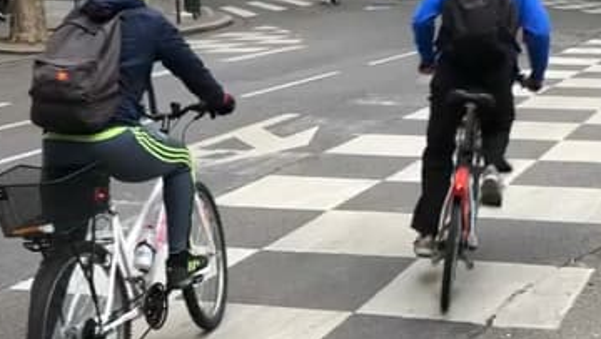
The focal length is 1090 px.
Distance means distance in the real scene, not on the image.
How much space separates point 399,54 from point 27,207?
1467cm

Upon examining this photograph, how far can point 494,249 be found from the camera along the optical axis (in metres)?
6.16

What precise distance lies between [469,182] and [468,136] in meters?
0.23

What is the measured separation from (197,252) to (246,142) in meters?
5.21

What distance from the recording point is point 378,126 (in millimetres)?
10547

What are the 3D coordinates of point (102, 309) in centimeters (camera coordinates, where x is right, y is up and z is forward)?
(-70, -50, 402)

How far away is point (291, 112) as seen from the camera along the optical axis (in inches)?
457

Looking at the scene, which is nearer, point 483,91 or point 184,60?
point 184,60

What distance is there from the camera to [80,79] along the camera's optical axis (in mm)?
3826

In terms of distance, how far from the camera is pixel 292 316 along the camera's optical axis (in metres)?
5.15

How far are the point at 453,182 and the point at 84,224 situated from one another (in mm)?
1810

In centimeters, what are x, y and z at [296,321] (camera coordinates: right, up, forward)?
(-2, -70, 508)

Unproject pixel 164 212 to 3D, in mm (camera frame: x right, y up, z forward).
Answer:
(-538, -172, 4473)

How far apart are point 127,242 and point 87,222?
294 millimetres

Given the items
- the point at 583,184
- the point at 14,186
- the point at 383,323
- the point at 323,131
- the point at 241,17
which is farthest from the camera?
the point at 241,17

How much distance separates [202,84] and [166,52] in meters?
0.23

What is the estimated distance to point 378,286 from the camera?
219 inches

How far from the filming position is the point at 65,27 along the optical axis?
403cm

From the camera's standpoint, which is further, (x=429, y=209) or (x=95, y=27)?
(x=429, y=209)

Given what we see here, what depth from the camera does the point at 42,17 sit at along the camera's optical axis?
2127 centimetres

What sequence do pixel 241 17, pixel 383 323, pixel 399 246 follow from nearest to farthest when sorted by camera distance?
pixel 383 323 < pixel 399 246 < pixel 241 17

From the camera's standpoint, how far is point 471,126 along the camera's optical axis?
5.15 m

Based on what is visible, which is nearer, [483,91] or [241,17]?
[483,91]
